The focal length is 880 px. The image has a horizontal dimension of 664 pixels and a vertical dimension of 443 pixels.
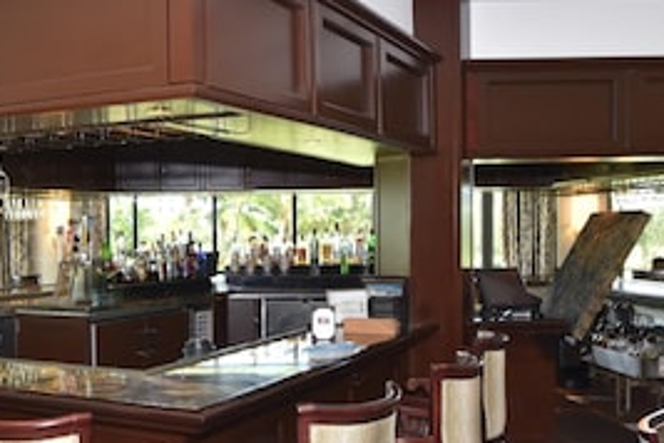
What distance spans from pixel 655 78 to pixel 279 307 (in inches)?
150

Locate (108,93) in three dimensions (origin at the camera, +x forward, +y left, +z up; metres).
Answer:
(3.03, 0.79, 0.45)

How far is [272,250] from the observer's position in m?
9.23

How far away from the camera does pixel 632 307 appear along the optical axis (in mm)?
8489

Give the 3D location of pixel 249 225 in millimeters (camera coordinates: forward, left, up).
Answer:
(11929, 1130, -50)

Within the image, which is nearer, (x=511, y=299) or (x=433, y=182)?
(x=433, y=182)

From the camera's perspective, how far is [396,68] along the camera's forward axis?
5.05 metres

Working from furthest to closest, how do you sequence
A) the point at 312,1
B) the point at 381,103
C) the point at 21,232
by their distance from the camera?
the point at 21,232 → the point at 381,103 → the point at 312,1

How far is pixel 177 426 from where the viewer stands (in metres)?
2.83

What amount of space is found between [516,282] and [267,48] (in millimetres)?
4832

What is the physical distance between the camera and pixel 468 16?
607cm

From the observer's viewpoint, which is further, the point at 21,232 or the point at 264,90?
the point at 21,232

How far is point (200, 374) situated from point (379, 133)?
1.72 meters

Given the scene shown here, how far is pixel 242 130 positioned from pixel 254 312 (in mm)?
4385

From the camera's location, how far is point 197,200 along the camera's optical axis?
11533 mm

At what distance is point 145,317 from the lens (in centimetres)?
720

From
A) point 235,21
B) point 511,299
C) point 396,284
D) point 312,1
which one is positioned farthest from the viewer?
point 511,299

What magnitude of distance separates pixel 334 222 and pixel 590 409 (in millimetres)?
4115

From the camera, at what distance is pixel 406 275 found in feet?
19.2

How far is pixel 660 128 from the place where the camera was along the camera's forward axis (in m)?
6.19

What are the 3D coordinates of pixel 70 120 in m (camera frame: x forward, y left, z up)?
(3.63, 1.11, 0.43)

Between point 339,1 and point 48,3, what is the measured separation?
141 centimetres

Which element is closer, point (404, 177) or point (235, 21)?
point (235, 21)
